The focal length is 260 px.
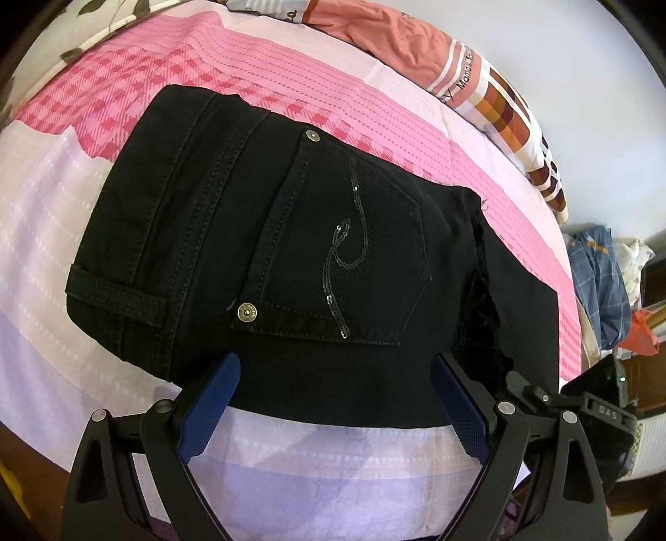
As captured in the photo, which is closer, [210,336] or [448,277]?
[210,336]

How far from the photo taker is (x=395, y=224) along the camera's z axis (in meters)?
0.17

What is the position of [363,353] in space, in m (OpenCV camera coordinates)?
(0.017, 0.042, 0.148)

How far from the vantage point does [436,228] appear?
19.9cm

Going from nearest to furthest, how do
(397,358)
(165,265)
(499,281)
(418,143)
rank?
(165,265) < (397,358) < (499,281) < (418,143)

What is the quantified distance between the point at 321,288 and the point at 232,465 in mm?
110

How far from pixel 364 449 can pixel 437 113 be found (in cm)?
47.1

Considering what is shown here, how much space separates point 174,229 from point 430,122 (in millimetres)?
374

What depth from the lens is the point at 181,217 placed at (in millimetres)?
105

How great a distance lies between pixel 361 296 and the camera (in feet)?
0.50

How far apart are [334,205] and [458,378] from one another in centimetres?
11.4

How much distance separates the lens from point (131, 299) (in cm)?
8.6

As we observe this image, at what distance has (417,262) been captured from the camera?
182mm

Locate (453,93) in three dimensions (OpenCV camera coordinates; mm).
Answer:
(227, -360, 354)

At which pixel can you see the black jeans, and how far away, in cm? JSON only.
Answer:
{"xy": [291, 258], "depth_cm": 13.5}

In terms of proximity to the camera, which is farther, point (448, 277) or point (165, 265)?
point (448, 277)

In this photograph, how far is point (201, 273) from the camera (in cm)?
11.0

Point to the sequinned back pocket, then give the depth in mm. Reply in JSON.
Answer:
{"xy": [346, 266], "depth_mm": 151}

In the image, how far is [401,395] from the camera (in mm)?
155
